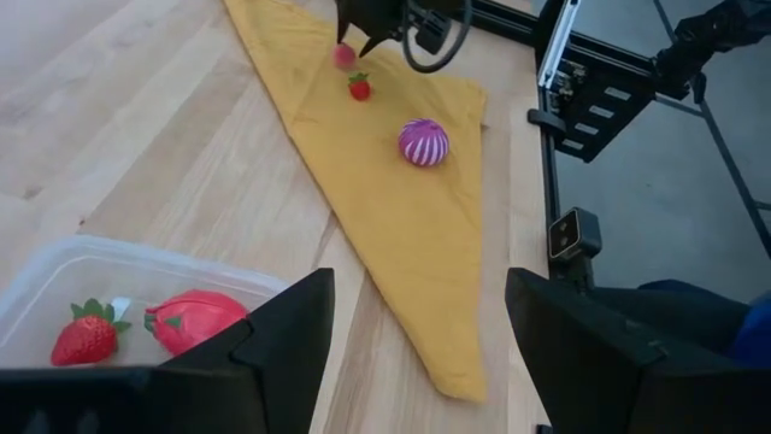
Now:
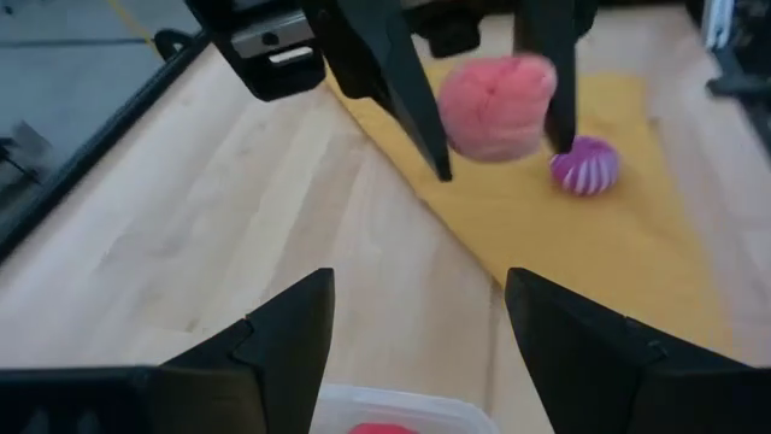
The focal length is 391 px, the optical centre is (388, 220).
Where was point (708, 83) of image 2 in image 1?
[528, 112]
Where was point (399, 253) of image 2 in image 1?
[260, 175]
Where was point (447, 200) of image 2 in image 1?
[311, 142]
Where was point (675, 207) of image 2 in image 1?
[475, 190]
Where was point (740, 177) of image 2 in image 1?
[522, 181]
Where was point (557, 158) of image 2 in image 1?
[405, 130]
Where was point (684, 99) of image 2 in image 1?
[510, 118]
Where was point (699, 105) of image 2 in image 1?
[519, 126]
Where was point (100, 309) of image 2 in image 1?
out of view
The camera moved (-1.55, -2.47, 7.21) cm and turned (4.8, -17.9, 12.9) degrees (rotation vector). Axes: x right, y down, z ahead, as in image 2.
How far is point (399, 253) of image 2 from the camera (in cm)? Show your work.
Same point in image 1: (260, 175)
Lens distortion: small
With the camera's turn undone = (260, 175) rotated by (-4.8, 17.9, -12.9) degrees = (383, 224)
Parallax in y = 224 − 253 = -29 px
Pixels from centre = 224 − 220 = 4 px
Depth = (focal length × move down − pixels from centre × move ahead) / parallax = (391 × (-2.47) − 4 × 7.21) / (-29) = (-965.77 − 28.84) / (-29) = -994.61 / (-29) = 34.3 cm
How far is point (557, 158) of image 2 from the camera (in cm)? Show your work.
Same point in image 1: (405, 130)
Lens distortion: small
With the camera's turn undone = (405, 130) rotated by (-4.8, 17.9, -12.9) degrees = (513, 144)
Parallax in x = 513 − 557 = -44 px
Pixels from centre = 513 − 388 = 125 px
Depth = (focal length × move right − pixels from centre × move ahead) / parallax = (391 × (-1.55) − 125 × 7.21) / (-44) = (-606.05 − 901.25) / (-44) = -1507.3 / (-44) = 34.3 cm
